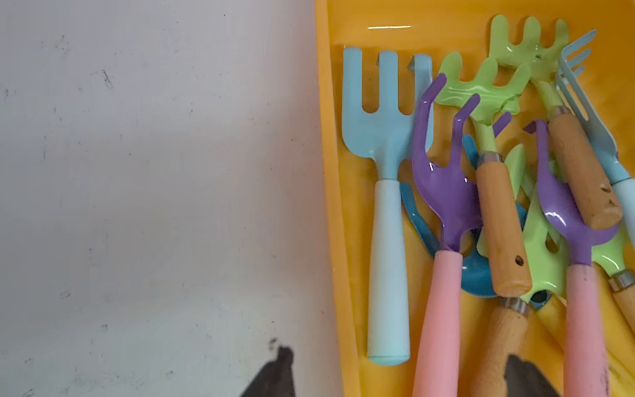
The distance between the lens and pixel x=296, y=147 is 30.8 centimetres.
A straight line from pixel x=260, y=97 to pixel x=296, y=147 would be 4.6 centimetres long.
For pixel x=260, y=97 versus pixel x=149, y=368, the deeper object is pixel x=260, y=97.
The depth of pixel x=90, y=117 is 31.4 centimetres.
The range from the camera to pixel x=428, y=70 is 29.5 centimetres.
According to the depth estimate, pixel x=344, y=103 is 29.3 centimetres from the camera.
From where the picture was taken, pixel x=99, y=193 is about 29.8 centimetres away.
